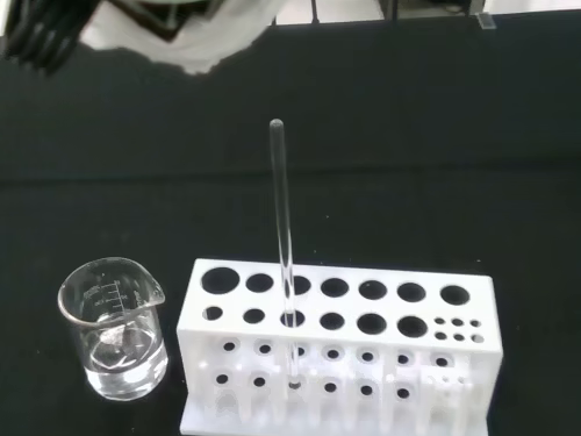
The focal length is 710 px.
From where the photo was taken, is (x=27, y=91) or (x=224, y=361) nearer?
(x=224, y=361)

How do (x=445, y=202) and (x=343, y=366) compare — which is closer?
(x=343, y=366)

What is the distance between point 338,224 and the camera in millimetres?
709

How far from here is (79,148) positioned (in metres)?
0.808

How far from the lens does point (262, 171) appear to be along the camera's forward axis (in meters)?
0.771

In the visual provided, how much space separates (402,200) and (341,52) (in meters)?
0.304

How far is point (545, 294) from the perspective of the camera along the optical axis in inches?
25.14

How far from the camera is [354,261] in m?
0.672

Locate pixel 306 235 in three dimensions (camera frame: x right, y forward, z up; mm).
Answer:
(15, 699, -17)

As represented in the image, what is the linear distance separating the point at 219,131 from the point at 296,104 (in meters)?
0.106

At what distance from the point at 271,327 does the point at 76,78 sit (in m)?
0.552

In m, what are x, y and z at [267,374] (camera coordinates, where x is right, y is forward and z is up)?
(-0.016, 0.512, -0.113)

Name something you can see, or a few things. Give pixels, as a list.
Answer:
- glass rod (282, 252)

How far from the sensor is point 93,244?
2.278 ft

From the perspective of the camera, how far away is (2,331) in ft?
2.027

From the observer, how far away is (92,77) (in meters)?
0.918

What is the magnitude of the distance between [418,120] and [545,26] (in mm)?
298

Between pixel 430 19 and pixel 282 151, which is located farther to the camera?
pixel 430 19
